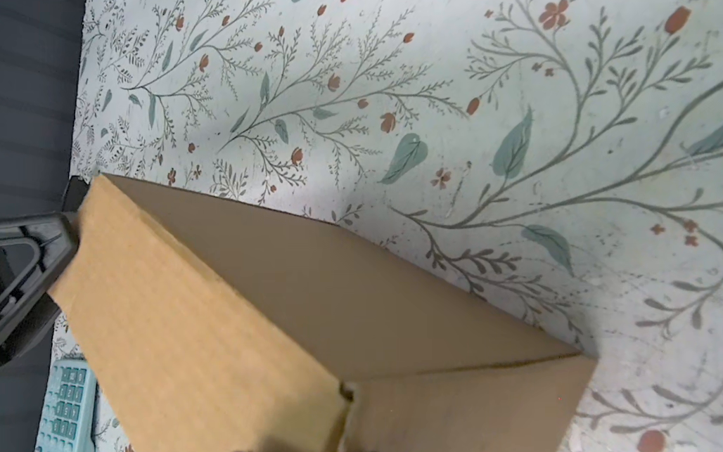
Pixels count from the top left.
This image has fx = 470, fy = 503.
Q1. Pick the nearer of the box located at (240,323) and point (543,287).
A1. the box located at (240,323)

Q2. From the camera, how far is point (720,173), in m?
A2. roughly 0.187 meters

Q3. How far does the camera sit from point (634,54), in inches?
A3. roughly 8.2 inches

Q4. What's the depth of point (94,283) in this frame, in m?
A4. roughly 0.161 meters

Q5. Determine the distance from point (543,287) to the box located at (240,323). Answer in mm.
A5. roughly 155 millimeters

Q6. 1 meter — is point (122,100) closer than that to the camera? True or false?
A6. true

